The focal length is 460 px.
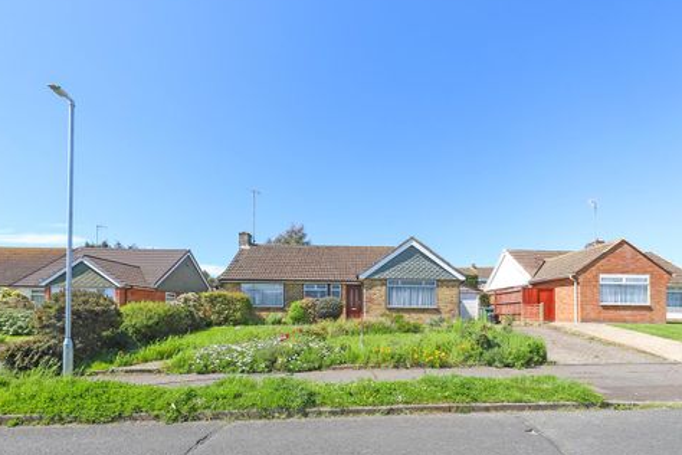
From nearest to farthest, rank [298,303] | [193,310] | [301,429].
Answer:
[301,429] < [193,310] < [298,303]

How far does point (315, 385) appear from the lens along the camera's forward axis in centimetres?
817

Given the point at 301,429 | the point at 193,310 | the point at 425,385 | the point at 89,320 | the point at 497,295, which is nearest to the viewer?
the point at 301,429

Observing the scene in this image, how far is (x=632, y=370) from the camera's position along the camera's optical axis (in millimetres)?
10443

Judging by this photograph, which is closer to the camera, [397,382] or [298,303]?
[397,382]

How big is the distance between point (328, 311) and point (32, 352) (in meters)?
15.9

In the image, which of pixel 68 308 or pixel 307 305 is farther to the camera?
pixel 307 305

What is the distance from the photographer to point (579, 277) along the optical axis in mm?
22827

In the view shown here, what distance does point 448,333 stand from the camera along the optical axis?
575 inches

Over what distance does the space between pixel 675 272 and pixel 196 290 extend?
34.3 m

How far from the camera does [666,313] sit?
24.7 m

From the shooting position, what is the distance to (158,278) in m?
31.7

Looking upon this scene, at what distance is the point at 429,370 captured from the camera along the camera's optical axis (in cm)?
1052

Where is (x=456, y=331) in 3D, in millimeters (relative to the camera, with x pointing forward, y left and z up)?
(14364, -3754, -3378)

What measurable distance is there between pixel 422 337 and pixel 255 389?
267 inches

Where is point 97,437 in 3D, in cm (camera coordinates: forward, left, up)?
(637, 329, -285)

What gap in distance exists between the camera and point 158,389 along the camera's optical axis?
796 cm

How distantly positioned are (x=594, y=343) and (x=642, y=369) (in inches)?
208

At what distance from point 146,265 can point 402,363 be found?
90.7ft

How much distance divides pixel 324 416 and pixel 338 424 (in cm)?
47

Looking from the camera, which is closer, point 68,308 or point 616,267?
point 68,308

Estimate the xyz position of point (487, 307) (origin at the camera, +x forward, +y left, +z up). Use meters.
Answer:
(33.79, -11.16, -6.11)

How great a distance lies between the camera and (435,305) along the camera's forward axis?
79.4ft
